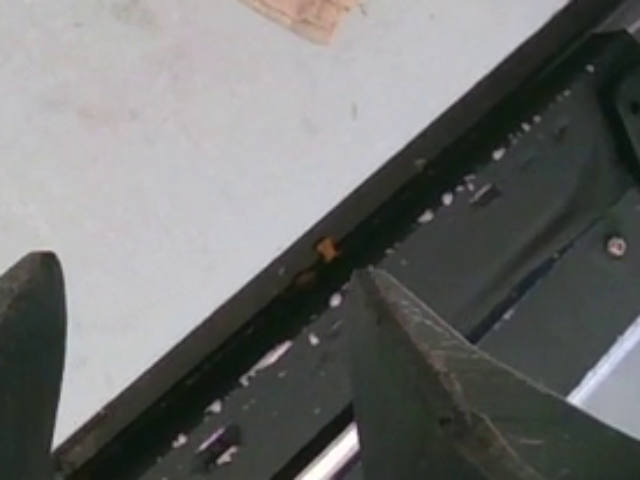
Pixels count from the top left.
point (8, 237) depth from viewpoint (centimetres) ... 31.1
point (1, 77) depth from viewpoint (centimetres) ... 30.3
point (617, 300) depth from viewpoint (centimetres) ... 48.2
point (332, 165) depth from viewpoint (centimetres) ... 38.4
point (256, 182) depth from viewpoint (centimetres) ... 36.4
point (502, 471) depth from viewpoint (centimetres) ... 7.8
